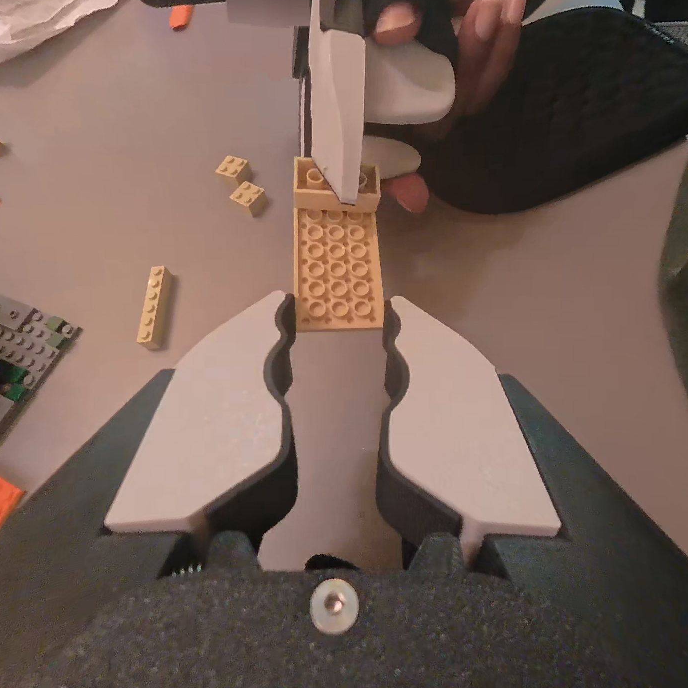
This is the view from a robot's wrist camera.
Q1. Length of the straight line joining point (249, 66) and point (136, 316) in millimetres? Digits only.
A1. 233

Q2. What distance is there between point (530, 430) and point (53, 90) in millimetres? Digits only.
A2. 456

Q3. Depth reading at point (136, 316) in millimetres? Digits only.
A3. 230

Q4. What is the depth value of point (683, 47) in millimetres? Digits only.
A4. 236

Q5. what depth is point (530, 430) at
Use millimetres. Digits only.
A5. 80

